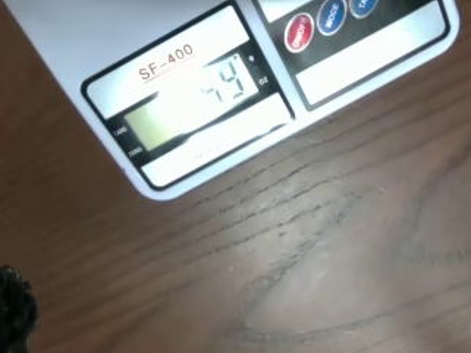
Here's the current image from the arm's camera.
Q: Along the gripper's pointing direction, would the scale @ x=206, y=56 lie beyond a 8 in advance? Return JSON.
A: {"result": false}
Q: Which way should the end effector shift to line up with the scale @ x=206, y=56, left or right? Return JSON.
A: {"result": "left"}
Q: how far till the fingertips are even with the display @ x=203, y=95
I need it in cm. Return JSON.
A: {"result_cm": 10.5}
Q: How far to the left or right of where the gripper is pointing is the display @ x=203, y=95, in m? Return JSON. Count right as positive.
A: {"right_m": -0.022}
